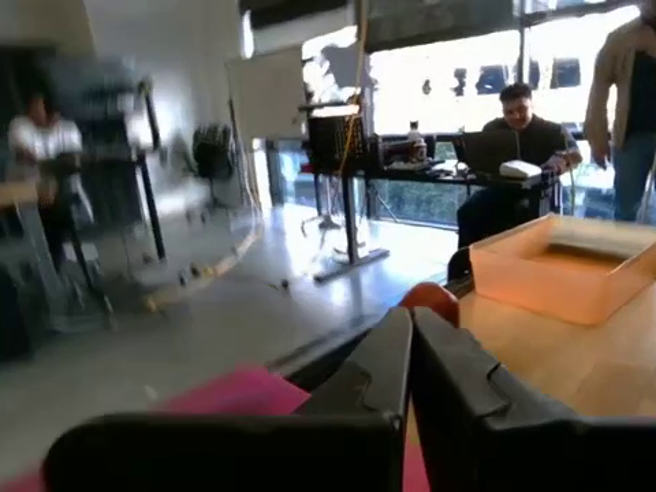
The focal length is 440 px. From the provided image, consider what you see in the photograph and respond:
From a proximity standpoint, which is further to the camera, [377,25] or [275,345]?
[377,25]

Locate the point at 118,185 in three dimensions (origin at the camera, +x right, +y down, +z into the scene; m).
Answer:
(-1.712, -0.499, 3.814)

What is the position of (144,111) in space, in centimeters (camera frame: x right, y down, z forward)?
(-158.1, -116.8, 400.7)

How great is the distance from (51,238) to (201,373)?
1.610 meters

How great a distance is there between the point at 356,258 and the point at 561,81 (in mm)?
1923

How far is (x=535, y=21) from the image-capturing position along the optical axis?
9.598ft

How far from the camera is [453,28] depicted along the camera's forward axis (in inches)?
129.64

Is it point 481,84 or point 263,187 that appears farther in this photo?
point 263,187

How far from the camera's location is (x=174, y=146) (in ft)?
14.170

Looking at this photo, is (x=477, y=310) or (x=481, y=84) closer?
(x=477, y=310)

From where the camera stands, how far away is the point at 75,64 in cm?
374.5

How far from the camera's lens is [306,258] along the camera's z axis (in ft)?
11.769

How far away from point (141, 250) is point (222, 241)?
0.677 metres

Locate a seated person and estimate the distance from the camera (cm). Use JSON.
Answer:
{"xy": [517, 144], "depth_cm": 221.8}

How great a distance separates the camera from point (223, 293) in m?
3.081

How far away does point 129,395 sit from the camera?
6.560 ft

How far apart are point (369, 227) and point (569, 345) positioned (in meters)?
3.690

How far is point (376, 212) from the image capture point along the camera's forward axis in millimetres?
4122
